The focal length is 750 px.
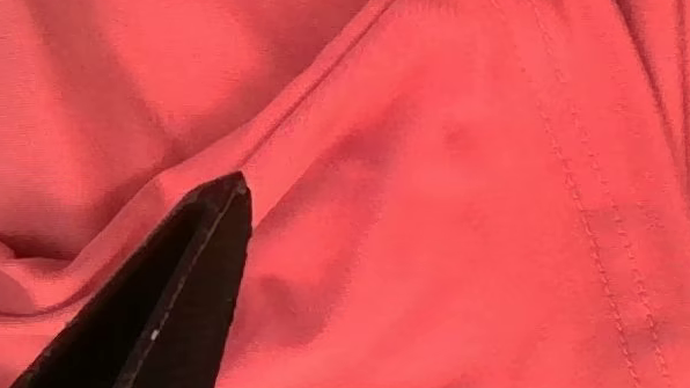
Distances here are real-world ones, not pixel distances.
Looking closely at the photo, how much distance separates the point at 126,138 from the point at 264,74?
3.5 centimetres

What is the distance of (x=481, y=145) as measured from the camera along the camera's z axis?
0.527ft

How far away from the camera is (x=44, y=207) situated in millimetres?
179

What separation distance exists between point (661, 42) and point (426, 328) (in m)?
0.087

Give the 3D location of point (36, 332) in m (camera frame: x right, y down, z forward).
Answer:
(-0.071, 0.033, 0.187)

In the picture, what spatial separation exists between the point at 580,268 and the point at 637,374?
0.033m

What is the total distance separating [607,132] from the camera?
153mm

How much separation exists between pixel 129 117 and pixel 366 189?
5.4cm

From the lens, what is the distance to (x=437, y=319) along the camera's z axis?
0.181 meters

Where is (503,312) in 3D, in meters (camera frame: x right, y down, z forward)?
(0.039, 0.029, 0.179)

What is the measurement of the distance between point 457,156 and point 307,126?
0.033 meters

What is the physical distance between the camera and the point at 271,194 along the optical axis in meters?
0.170

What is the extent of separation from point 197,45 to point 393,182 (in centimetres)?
5.0

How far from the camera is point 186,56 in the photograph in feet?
0.544

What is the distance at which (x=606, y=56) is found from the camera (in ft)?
0.475

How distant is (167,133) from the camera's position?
0.173 metres

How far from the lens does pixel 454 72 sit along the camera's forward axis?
0.151 m

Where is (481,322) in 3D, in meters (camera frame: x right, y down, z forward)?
(0.034, 0.032, 0.181)
